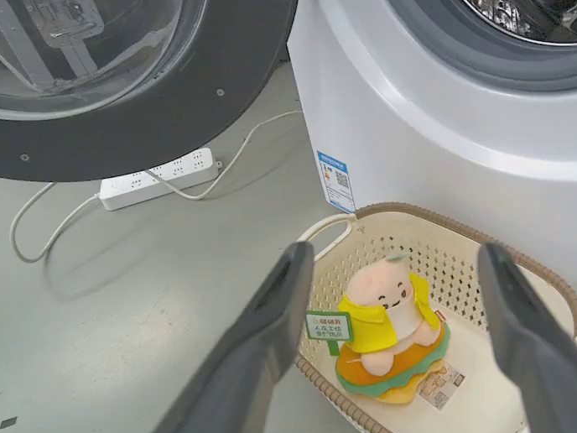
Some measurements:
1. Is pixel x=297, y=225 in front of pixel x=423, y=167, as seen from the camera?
Nope.
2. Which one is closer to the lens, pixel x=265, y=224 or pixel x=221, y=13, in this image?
Pixel x=221, y=13.
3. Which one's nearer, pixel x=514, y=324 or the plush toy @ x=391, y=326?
Pixel x=514, y=324.
